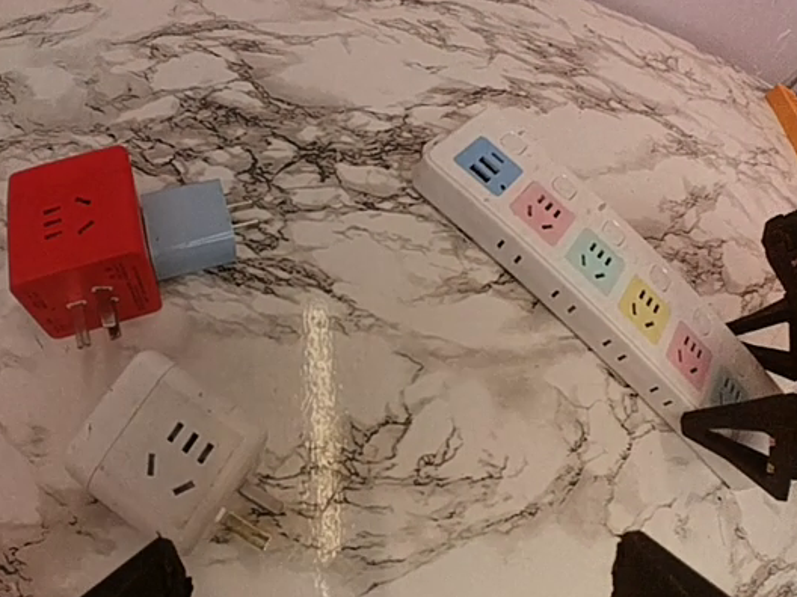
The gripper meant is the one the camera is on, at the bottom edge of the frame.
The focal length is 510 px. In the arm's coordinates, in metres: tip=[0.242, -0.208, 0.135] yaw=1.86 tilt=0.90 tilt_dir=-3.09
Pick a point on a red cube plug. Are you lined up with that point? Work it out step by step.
Red cube plug: at (71, 257)
Going straight down, the gripper lands at: (318, 548)
Error right in the picture ~ -0.110 m
Error up in the picture ~ 0.101 m
Picture right, in the arm's axes = (cos(yaw), sin(yaw)) = (cos(1.86), sin(1.86)) = (-0.285, 0.958)
Picture up, in the arm's axes = (-sin(yaw), cos(yaw)) = (-0.958, -0.285)
Move = error right * picture right + error up * picture up = -0.110 * (-0.285, 0.958) + 0.101 * (-0.958, -0.285) = (-0.065, -0.134) m
New position = tip + move = (0.242, -0.208) + (-0.065, -0.134) = (0.177, -0.342) m
Length of the move = sqrt((-0.065)**2 + (-0.134)**2) = 0.149 m
Lined up (within 0.02 m)? 0.149 >= 0.02, so no
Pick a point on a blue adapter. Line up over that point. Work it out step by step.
Blue adapter: at (189, 229)
Going straight down, the gripper lands at: (318, 548)
Error right in the picture ~ -0.071 m
Error up in the picture ~ 0.138 m
Picture right, in the arm's axes = (cos(yaw), sin(yaw)) = (cos(1.86), sin(1.86)) = (-0.285, 0.958)
Picture up, in the arm's axes = (-sin(yaw), cos(yaw)) = (-0.958, -0.285)
Move = error right * picture right + error up * picture up = -0.071 * (-0.285, 0.958) + 0.138 * (-0.958, -0.285) = (-0.112, -0.107) m
New position = tip + move = (0.242, -0.208) + (-0.112, -0.107) = (0.130, -0.315) m
Length of the move = sqrt((-0.112)**2 + (-0.107)**2) = 0.155 m
Lined up already (within 0.02 m)? 0.155 >= 0.02, so no
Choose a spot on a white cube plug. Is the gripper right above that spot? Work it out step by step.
White cube plug: at (166, 451)
Going straight down, the gripper lands at: (318, 548)
Error right in the picture ~ -0.060 m
Error up in the picture ~ 0.031 m
Picture right, in the arm's axes = (cos(yaw), sin(yaw)) = (cos(1.86), sin(1.86)) = (-0.285, 0.958)
Picture up, in the arm's axes = (-sin(yaw), cos(yaw)) = (-0.958, -0.285)
Move = error right * picture right + error up * picture up = -0.060 * (-0.285, 0.958) + 0.031 * (-0.958, -0.285) = (-0.013, -0.066) m
New position = tip + move = (0.242, -0.208) + (-0.013, -0.066) = (0.229, -0.274) m
Length of the move = sqrt((-0.013)**2 + (-0.066)**2) = 0.067 m
Lined up (within 0.02 m)? 0.067 >= 0.02, so no
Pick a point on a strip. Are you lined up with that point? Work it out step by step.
Strip: at (596, 260)
Going straight down, the gripper lands at: (318, 548)
Error right in the picture ~ 0.152 m
Error up in the picture ~ 0.152 m
Picture right, in the arm's axes = (cos(yaw), sin(yaw)) = (cos(1.86), sin(1.86)) = (-0.285, 0.958)
Picture up, in the arm's axes = (-sin(yaw), cos(yaw)) = (-0.958, -0.285)
Move = error right * picture right + error up * picture up = 0.152 * (-0.285, 0.958) + 0.152 * (-0.958, -0.285) = (-0.189, 0.102) m
New position = tip + move = (0.242, -0.208) + (-0.189, 0.102) = (0.053, -0.106) m
Length of the move = sqrt((-0.189)**2 + 0.102**2) = 0.215 m
Lined up (within 0.02 m)? 0.215 >= 0.02, so no
